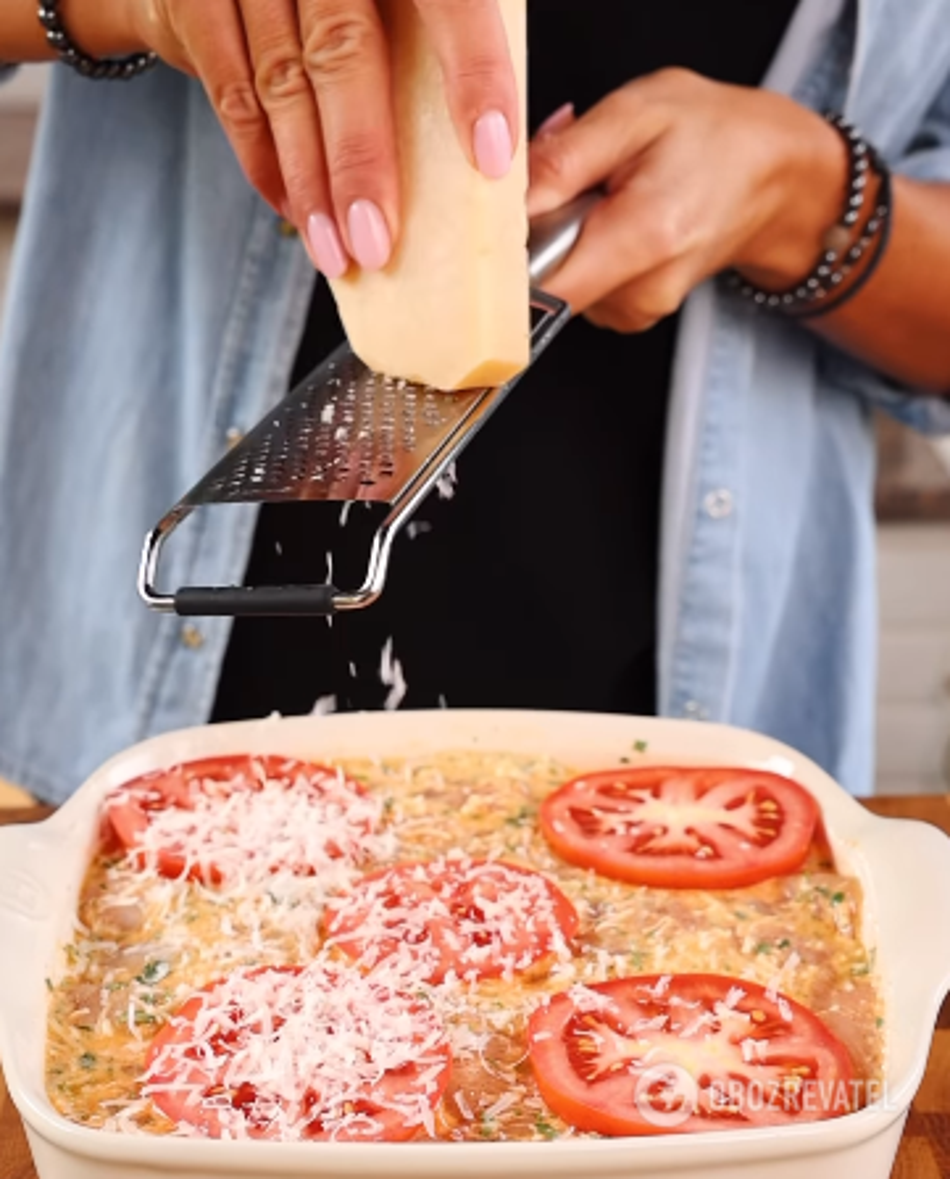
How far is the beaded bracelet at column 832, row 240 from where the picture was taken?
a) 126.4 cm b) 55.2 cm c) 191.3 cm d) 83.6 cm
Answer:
d
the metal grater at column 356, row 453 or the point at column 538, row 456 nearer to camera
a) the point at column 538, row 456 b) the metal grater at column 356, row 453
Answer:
b
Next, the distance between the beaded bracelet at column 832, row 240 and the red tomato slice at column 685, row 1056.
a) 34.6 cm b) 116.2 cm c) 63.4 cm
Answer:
a
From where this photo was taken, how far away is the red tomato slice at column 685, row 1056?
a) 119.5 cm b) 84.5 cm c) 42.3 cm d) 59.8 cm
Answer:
d
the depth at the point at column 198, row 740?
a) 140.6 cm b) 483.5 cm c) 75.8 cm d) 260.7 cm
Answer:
c
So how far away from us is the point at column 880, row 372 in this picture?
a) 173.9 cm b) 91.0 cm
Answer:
b
